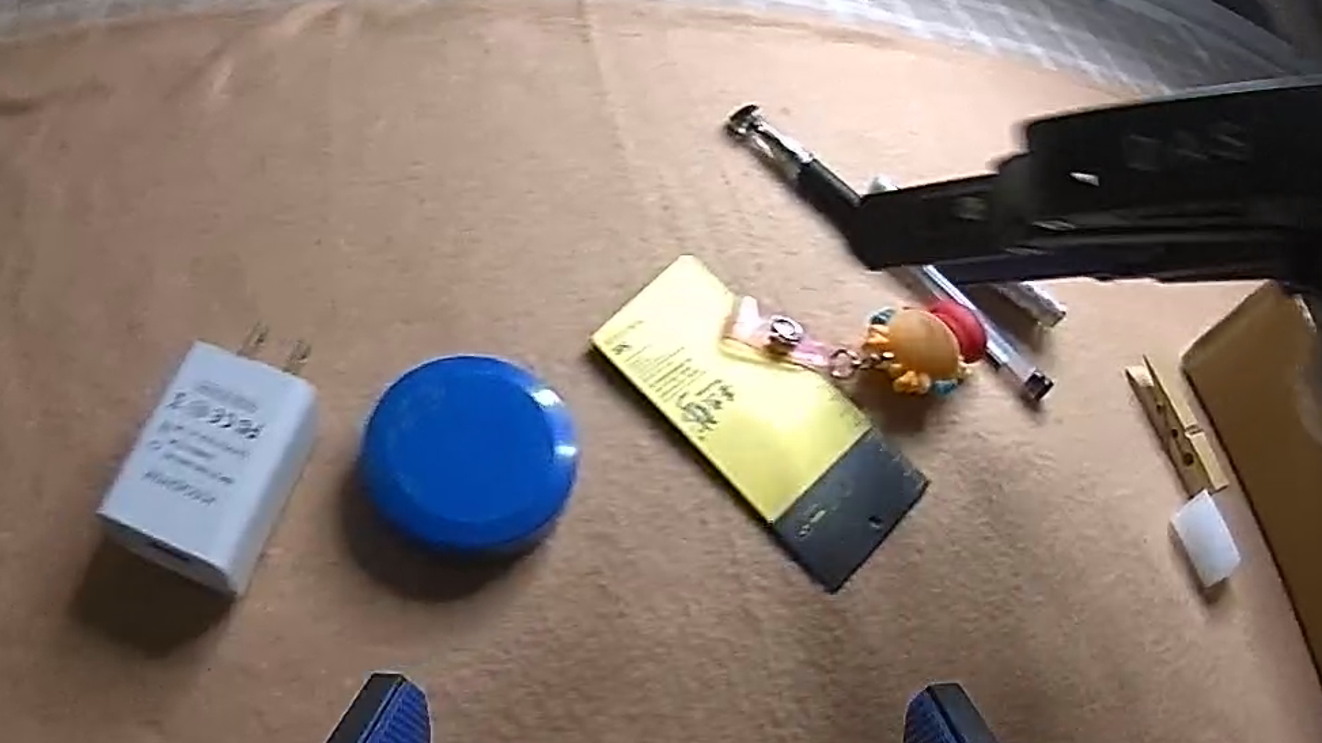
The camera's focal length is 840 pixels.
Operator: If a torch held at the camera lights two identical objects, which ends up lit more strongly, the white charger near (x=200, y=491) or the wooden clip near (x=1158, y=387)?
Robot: the white charger
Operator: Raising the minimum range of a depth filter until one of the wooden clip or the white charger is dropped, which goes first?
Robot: the white charger
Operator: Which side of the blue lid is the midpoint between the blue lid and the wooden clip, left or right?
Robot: right
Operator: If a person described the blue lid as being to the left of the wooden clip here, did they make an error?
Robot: no
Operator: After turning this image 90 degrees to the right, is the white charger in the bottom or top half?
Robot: top
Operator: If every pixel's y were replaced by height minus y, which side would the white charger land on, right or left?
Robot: left
